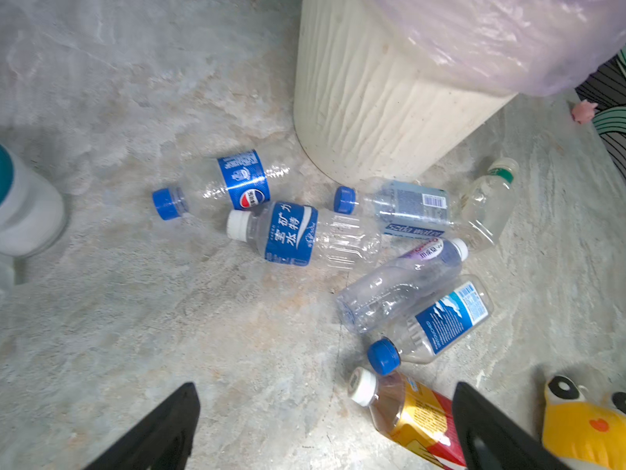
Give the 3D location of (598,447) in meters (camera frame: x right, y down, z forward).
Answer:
(0.297, 0.205, 0.252)

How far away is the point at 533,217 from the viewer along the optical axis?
1.401 ft

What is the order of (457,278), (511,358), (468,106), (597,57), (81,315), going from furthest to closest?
(511,358)
(457,278)
(81,315)
(468,106)
(597,57)

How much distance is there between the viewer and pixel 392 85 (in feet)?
0.695

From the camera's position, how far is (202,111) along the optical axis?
0.361 m

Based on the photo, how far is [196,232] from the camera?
1.011ft

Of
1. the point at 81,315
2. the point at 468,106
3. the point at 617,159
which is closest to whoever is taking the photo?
the point at 468,106

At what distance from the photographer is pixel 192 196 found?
0.903 feet

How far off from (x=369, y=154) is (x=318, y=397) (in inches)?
9.97

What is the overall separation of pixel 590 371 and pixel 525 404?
134 millimetres

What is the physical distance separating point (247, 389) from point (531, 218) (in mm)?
494

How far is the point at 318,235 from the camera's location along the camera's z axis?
0.891 ft

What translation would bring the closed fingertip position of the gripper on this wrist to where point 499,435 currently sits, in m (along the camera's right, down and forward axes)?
(0.046, -0.004, -0.027)

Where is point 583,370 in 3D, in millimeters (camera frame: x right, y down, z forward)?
(391, 182, 354)

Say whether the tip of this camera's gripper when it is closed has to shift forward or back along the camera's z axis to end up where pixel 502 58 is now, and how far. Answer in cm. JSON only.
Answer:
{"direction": "forward", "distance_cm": 6.4}

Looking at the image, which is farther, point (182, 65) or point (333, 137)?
point (182, 65)

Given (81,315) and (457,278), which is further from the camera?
(457,278)

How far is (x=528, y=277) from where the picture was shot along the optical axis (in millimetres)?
386

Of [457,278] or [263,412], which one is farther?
[457,278]

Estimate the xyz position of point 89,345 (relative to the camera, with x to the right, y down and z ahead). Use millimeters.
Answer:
(-209, 97, 254)

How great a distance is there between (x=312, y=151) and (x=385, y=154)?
109 mm

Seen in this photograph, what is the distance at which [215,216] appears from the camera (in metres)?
0.318

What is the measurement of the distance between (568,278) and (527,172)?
181mm

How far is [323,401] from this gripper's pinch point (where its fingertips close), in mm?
217

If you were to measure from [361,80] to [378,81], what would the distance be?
0.053 ft

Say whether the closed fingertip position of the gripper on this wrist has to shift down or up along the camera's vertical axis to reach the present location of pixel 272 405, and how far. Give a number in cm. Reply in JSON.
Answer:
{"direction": "down", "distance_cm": 10.9}

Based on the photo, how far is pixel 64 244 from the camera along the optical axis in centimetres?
27.8
